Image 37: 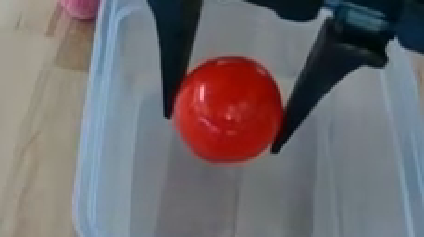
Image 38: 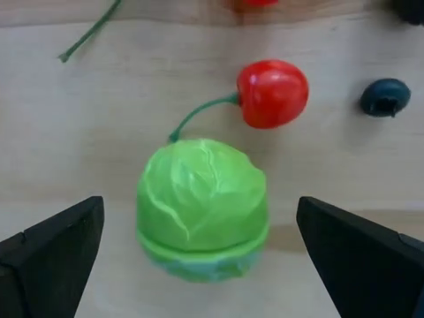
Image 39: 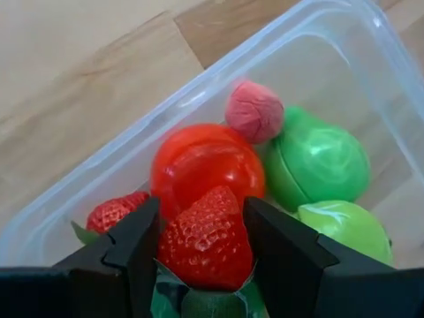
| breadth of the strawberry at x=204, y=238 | 2.7 centimeters |
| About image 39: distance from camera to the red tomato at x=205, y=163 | 12.1 centimeters |
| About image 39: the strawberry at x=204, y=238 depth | 8.8 centimeters |
